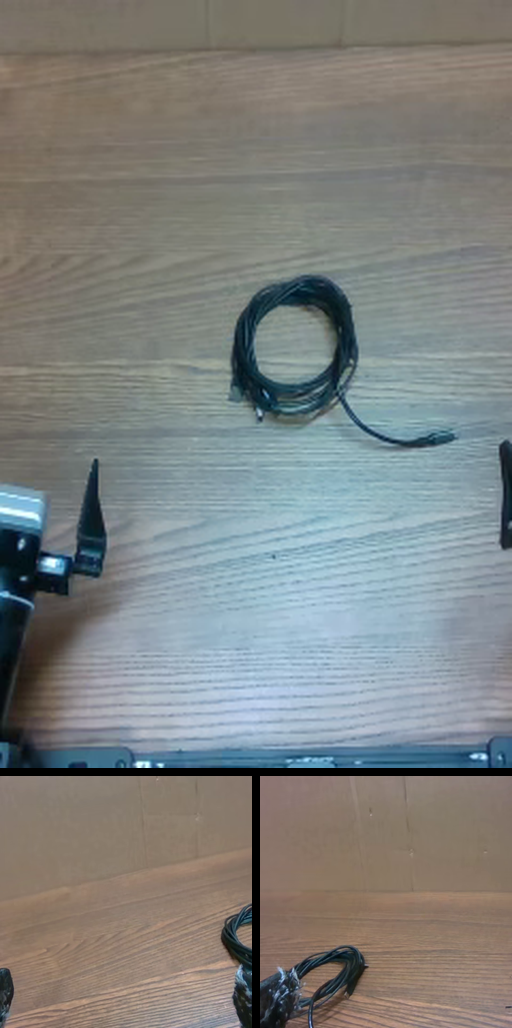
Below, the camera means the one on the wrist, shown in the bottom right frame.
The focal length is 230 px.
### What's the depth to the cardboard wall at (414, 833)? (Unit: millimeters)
584 mm.

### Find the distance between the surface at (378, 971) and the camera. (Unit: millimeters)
375 mm.

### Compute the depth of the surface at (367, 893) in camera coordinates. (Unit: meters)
0.690 m.

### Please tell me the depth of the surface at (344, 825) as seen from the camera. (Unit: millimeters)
641 mm.

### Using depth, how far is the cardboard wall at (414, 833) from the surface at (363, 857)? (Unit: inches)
6.6 in.

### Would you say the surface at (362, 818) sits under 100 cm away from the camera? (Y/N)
Y.

